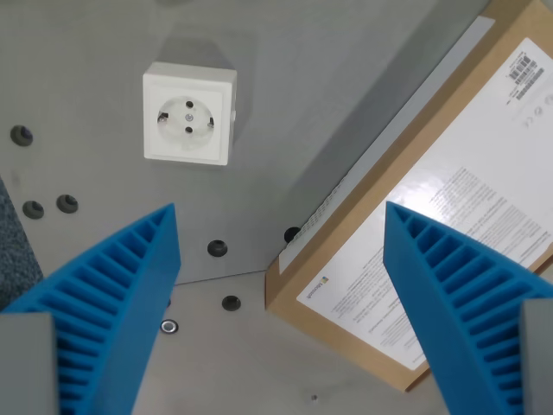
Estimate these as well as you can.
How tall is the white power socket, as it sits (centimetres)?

In this pose, the height of the white power socket is 4.9 centimetres.

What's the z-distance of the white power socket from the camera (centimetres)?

In camera coordinates, the white power socket has a depth of 38.5 centimetres.

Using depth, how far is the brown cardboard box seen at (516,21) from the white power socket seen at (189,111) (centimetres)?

The brown cardboard box seen at (516,21) and the white power socket seen at (189,111) sit about 22.8 centimetres from each other.

